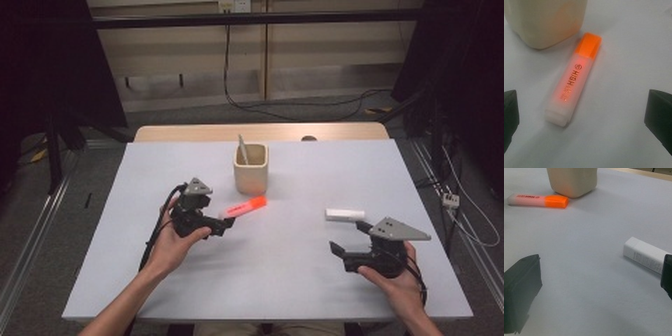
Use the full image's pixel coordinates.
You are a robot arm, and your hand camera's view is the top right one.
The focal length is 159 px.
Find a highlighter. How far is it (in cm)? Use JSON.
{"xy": [572, 80], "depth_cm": 15.7}
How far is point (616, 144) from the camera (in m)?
0.142
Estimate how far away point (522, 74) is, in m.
0.173
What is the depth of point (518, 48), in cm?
19.1
